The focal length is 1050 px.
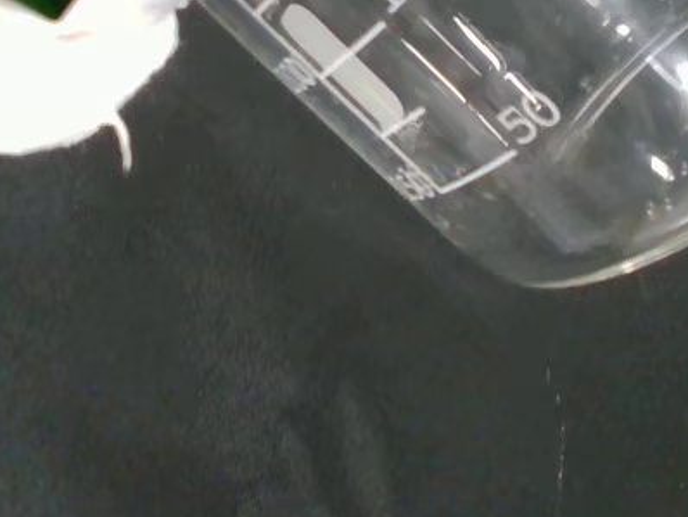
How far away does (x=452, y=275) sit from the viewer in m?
0.272

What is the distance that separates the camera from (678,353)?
29.0 centimetres

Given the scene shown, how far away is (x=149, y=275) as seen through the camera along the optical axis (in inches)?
9.86

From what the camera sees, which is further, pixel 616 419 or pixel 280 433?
pixel 616 419

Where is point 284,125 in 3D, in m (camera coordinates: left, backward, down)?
(0.015, -0.258, -0.033)

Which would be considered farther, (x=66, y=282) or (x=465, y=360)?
(x=465, y=360)

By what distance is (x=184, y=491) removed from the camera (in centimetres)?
25.5

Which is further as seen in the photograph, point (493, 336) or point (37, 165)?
point (493, 336)

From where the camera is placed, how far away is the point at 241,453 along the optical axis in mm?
259

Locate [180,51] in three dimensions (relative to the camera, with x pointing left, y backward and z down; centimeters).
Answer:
(3.9, -25.0, -5.0)

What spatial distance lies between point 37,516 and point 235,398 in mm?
54

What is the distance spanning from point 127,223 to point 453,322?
8.7 cm

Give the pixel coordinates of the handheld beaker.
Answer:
(548,57)

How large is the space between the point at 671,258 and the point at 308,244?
100 mm

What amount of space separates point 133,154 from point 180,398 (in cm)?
6.0

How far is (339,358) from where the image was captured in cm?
26.5

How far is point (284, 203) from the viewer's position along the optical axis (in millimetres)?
259

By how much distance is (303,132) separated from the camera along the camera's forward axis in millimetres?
259
